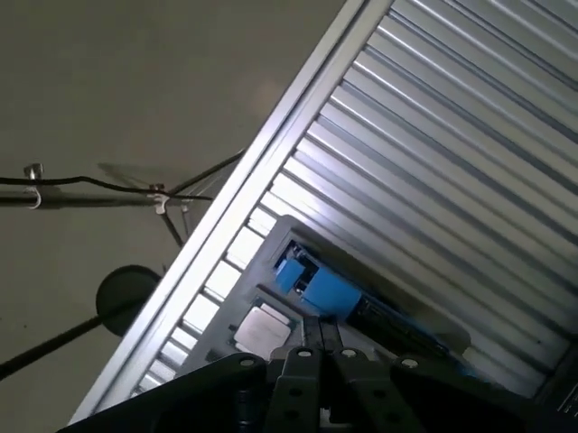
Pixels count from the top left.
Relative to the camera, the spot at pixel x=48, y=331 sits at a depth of 115 cm.
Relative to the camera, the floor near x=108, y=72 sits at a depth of 117 cm.
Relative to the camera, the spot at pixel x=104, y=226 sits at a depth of 114 cm.
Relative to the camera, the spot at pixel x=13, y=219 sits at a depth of 115 cm.
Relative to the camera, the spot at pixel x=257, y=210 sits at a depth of 34 cm.
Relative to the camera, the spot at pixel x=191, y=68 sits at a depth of 115 cm.
